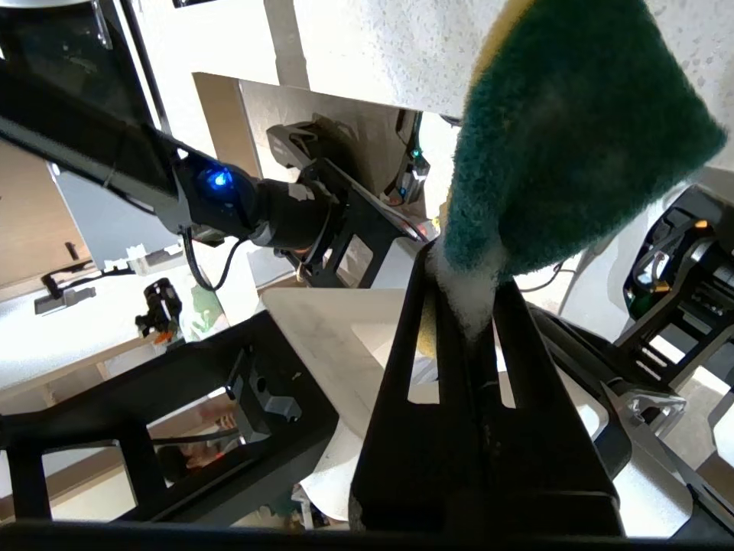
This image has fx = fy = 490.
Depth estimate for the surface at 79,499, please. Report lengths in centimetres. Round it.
322

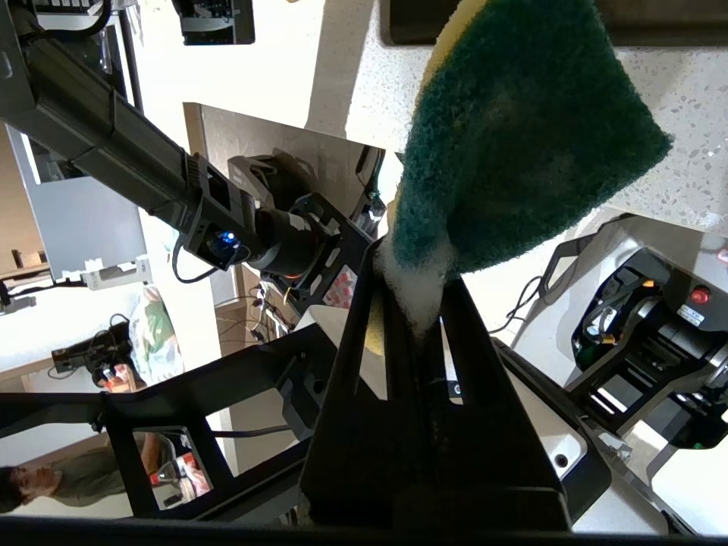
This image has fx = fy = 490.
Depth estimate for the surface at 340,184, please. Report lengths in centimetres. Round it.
216

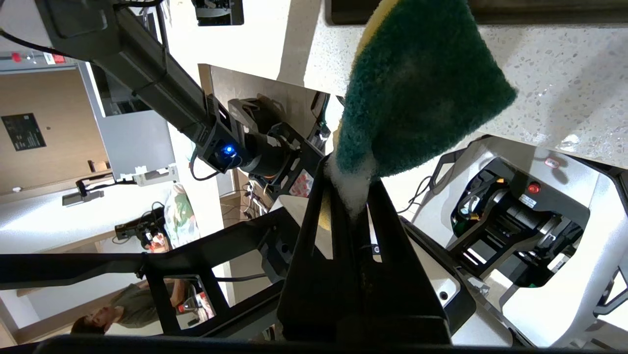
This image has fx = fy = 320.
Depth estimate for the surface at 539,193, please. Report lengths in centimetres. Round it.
84

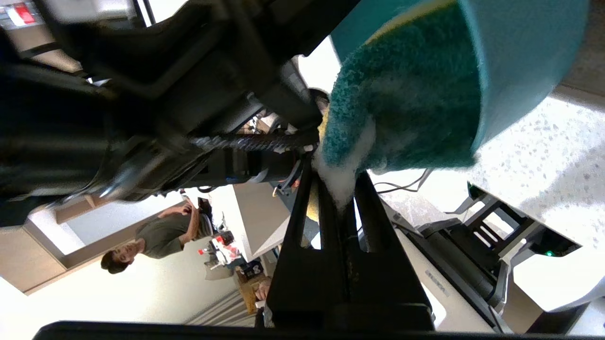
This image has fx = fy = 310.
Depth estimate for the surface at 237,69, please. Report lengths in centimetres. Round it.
14

